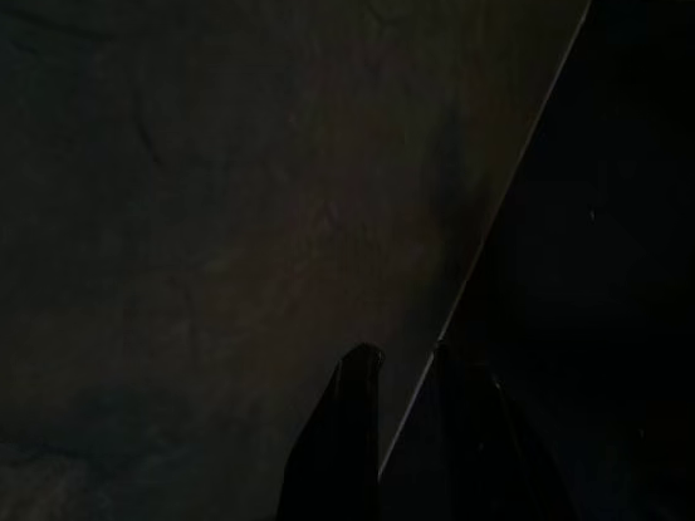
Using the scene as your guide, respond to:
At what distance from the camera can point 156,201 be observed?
199 millimetres

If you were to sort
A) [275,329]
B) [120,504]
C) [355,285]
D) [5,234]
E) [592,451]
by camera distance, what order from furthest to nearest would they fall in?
[592,451]
[355,285]
[275,329]
[120,504]
[5,234]

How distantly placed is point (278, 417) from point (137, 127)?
0.747 feet

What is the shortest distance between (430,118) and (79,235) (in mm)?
287

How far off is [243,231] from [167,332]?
0.191 feet

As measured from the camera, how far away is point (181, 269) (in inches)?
8.78

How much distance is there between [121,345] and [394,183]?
0.23m

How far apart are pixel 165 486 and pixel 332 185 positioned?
7.33 inches

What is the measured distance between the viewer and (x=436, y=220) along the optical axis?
491mm

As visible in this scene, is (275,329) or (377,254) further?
(377,254)

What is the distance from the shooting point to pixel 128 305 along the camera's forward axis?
0.671 ft

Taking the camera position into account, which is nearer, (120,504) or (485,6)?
(120,504)

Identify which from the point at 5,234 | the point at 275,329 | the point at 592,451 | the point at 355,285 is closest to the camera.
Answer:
the point at 5,234

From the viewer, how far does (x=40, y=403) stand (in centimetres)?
18.5

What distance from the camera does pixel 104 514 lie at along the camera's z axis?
0.23 meters

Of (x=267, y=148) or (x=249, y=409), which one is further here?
(x=249, y=409)

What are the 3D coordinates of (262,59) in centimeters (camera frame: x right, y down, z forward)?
(-3.7, -8.7, 22.1)

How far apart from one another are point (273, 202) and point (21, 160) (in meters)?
0.12

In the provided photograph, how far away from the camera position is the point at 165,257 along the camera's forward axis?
0.21 metres

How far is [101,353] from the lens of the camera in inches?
7.92

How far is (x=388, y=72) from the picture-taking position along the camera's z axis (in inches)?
12.50

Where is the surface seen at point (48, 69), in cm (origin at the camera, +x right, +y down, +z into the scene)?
(-8.7, -5.5, 15.1)

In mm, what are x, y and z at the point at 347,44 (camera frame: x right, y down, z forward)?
(0, -115, 270)
